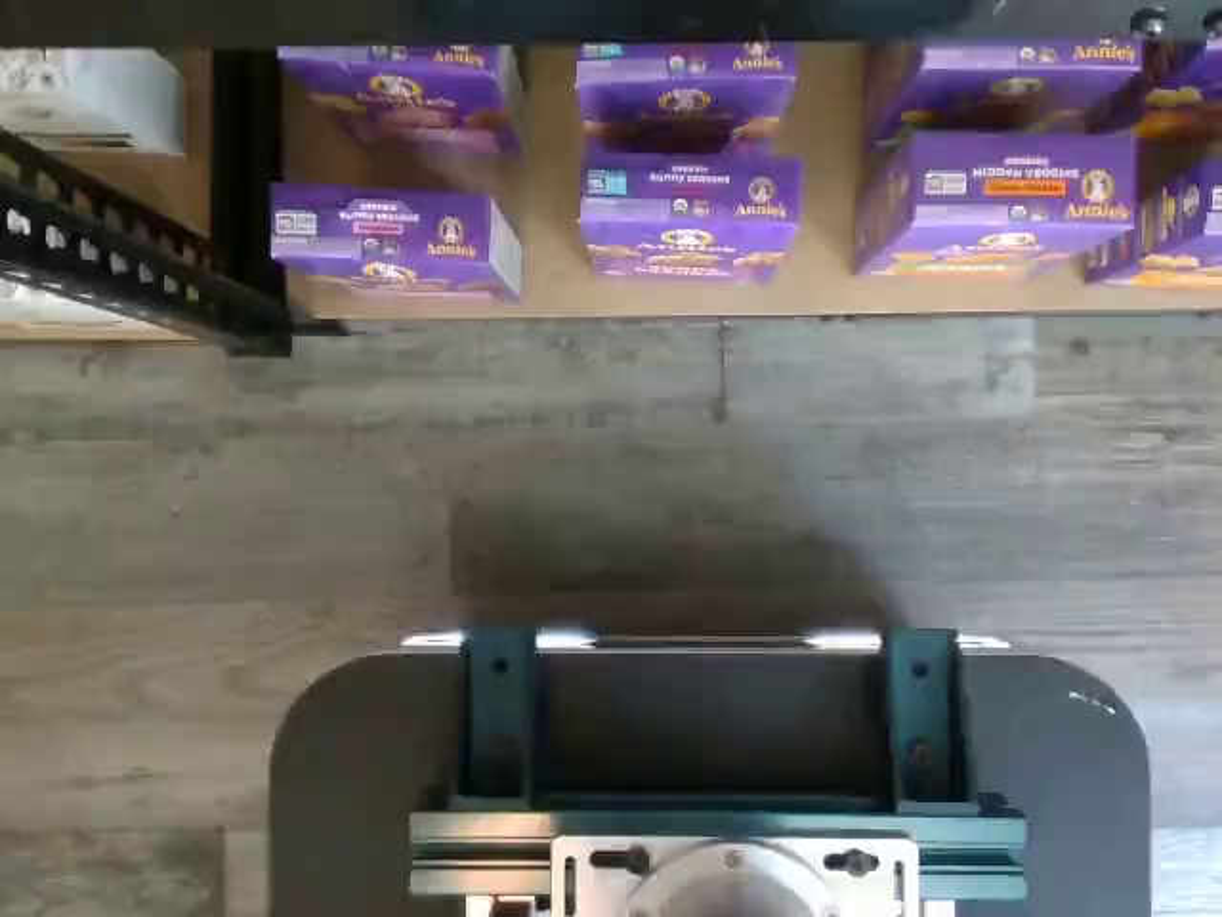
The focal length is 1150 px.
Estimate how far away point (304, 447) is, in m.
1.018
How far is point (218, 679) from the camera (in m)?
1.022
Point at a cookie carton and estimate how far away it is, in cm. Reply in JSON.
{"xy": [978, 205], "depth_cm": 72.6}
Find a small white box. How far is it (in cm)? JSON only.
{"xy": [65, 96], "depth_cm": 78.1}
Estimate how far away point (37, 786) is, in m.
1.027
